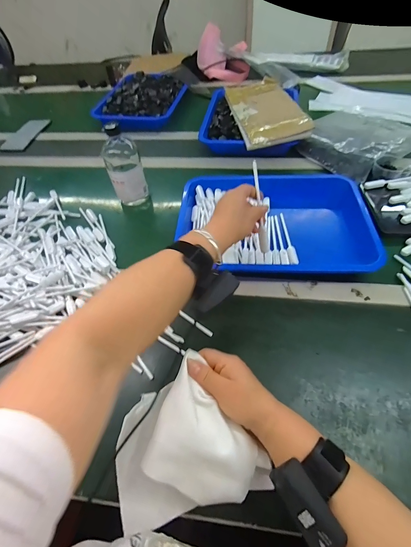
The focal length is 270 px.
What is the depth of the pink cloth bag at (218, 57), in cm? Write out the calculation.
Edges: (211, 22), (211, 80)
Physical size ≈ 23.1 cm
Size in the image = 80 - 22 = 58 px
Depth = focal length * physical size / size in the image = 270 * 23.1 / 58 = 107.5 cm
